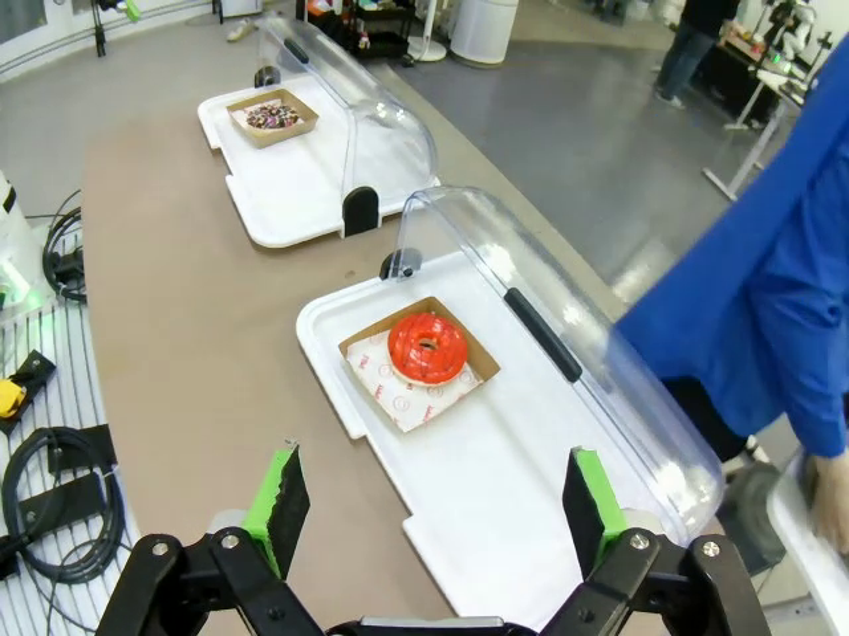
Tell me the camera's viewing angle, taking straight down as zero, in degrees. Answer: 36
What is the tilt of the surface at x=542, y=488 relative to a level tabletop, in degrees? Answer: 3
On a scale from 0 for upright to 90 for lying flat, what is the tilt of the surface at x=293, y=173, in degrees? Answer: 88
